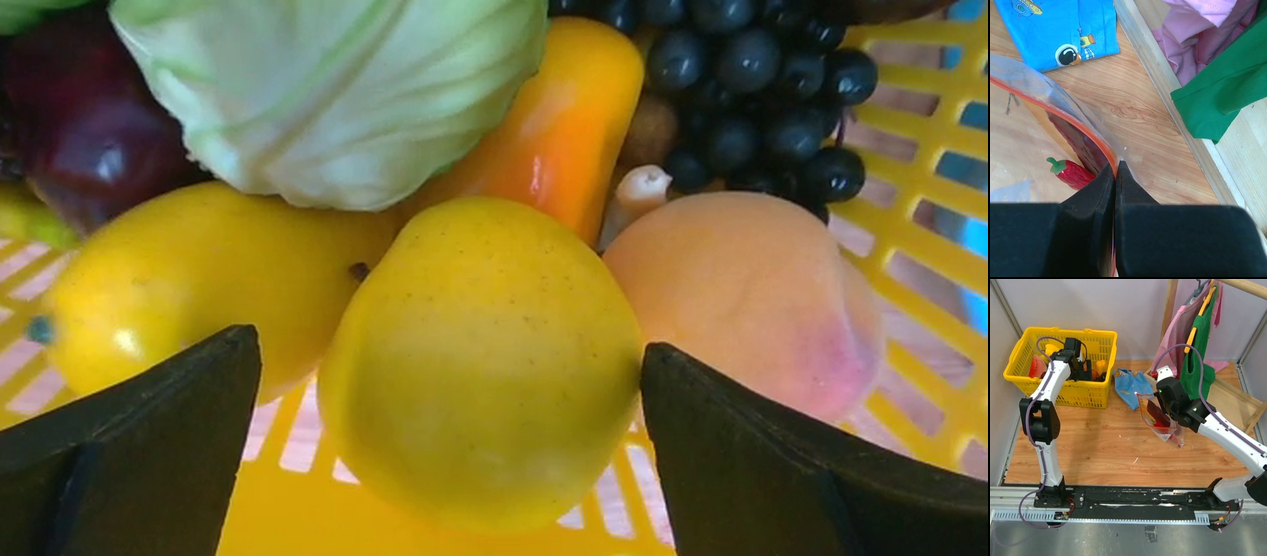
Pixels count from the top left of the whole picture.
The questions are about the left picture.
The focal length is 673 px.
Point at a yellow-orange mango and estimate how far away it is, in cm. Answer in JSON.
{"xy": [549, 134], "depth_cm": 19.9}
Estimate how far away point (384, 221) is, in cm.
20.1
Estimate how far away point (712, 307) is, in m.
0.167
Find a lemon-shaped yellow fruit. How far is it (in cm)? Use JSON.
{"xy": [180, 294], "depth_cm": 14.8}
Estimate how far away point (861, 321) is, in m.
0.169
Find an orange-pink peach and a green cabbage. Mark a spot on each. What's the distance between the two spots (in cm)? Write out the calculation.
Orange-pink peach: at (748, 297), depth ~ 16.4 cm
Green cabbage: at (328, 14), depth ~ 12.7 cm
Offset across the image ~ 11.1 cm
Depth offset = 16.4 - 12.7 = 3.7 cm
Distance = sqrt(offset across the image**2 + depth offset**2) = sqrt(11.1**2 + 3.7**2) = 11.7 cm
